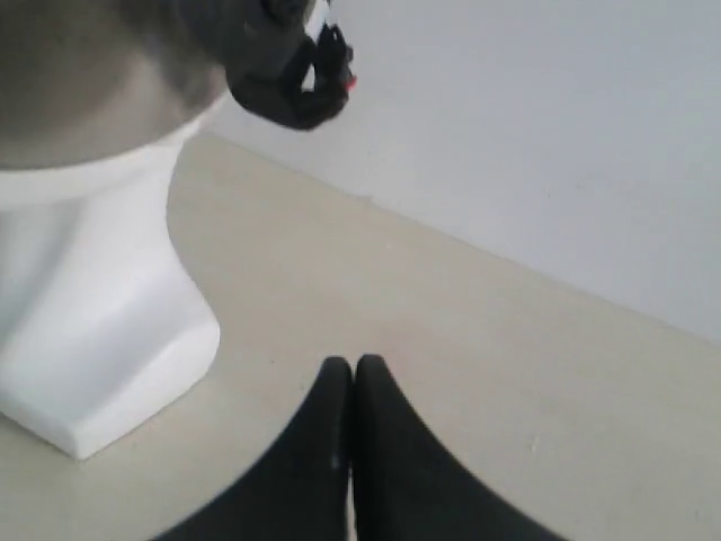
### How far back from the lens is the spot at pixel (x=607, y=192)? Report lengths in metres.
It's about 0.621 metres away.

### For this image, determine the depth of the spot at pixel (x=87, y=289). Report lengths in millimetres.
Estimated at 317 millimetres.

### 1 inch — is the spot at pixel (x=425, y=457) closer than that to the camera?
No.

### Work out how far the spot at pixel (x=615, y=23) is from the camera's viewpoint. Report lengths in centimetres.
That's 55.3 centimetres.

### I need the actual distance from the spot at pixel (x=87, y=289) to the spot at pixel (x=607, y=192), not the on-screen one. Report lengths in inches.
About 21.0 inches.

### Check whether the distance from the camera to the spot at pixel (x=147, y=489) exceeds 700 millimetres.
No.

